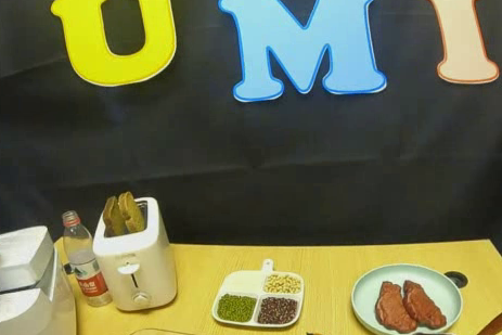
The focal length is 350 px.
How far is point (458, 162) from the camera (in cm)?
69.0
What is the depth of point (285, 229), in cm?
85.1
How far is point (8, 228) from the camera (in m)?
0.906
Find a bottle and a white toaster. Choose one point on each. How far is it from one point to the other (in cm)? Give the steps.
Bottle: at (76, 233), depth ≈ 56.0 cm
White toaster: at (134, 255), depth ≈ 54.0 cm
Difference across the image ≈ 11.3 cm
Depth difference = 56.0 − 54.0 = 2.0 cm
Straight-line distance = √(difference across the image² + depth difference²) = √(11.3² + 2.0²) = 11.5 cm
